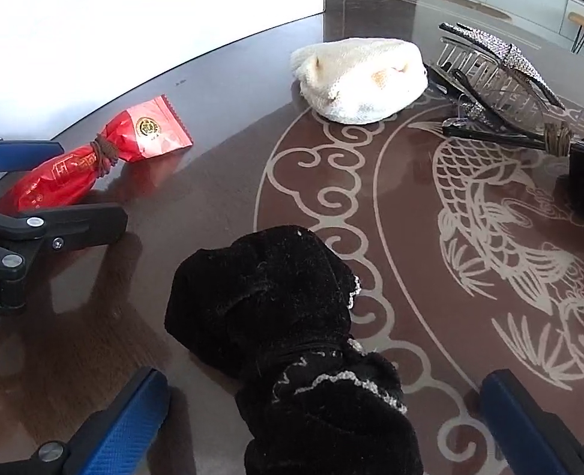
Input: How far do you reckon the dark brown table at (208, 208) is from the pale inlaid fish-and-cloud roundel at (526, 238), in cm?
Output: The direct distance between the dark brown table at (208, 208) and the pale inlaid fish-and-cloud roundel at (526, 238) works out to 14.7 cm.
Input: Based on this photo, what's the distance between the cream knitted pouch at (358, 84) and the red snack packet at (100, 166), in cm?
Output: The 3D distance between the cream knitted pouch at (358, 84) and the red snack packet at (100, 166) comes to 13.6 cm.
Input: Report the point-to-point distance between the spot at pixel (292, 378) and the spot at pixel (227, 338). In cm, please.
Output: distance from the spot at pixel (292, 378) to the spot at pixel (227, 338) is roughly 2.8 cm
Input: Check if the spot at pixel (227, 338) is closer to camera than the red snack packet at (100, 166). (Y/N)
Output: Y
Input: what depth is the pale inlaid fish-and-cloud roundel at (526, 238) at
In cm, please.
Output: The z-distance from the camera to the pale inlaid fish-and-cloud roundel at (526, 238) is 14.4 cm.
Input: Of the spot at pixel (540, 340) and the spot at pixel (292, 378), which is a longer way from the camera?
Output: Checking the spot at pixel (540, 340) against the spot at pixel (292, 378), the farther from the camera turns out to be the spot at pixel (540, 340).
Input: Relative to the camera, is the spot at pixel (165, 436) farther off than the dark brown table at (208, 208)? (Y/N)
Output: N
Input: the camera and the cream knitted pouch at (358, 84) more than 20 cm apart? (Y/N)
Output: N
